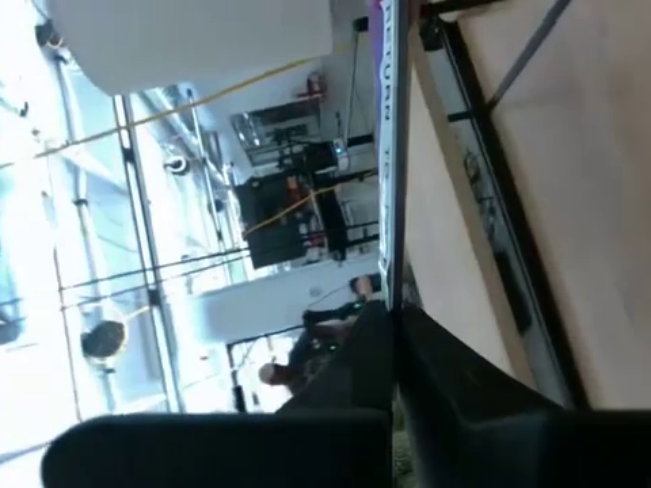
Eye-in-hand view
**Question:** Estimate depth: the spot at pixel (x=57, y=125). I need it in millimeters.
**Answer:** 2504 millimeters

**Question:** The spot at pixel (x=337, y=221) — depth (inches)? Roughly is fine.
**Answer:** 101 inches

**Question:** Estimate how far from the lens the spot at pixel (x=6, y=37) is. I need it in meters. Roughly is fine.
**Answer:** 2.28 meters

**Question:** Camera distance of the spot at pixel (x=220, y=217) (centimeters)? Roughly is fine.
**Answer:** 333 centimeters

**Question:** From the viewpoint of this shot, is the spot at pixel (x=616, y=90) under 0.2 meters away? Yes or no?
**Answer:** no

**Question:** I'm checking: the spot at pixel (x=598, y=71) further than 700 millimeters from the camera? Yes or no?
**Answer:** no

